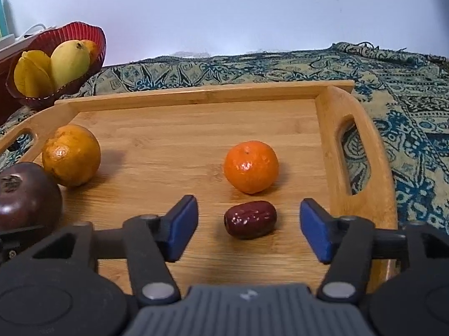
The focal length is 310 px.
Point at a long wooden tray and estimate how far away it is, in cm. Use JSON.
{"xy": [164, 142], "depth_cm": 27.9}
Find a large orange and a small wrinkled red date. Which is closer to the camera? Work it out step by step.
Large orange: at (252, 163), depth ≈ 20.0 cm
Small wrinkled red date: at (252, 219), depth ≈ 17.1 cm
Compare the depths: 17.1 < 20.0
Answer: small wrinkled red date
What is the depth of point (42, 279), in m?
0.05
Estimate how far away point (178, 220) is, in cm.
10.2
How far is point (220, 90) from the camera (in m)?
0.33
